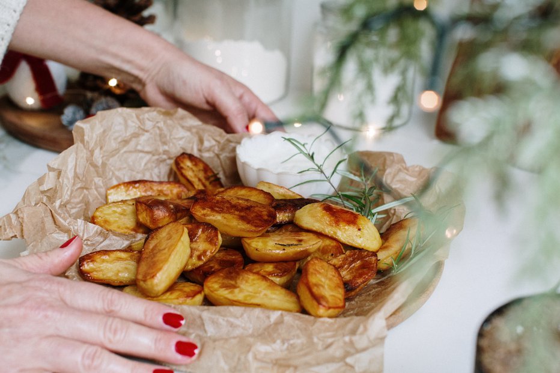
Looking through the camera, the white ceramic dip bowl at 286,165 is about 25.5 inches away.
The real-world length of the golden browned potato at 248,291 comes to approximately 2.6 inches.
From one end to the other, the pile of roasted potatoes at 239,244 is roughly 9.2 inches.
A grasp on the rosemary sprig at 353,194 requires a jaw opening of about 1.6 inches.
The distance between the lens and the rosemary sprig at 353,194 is 24.0 inches.
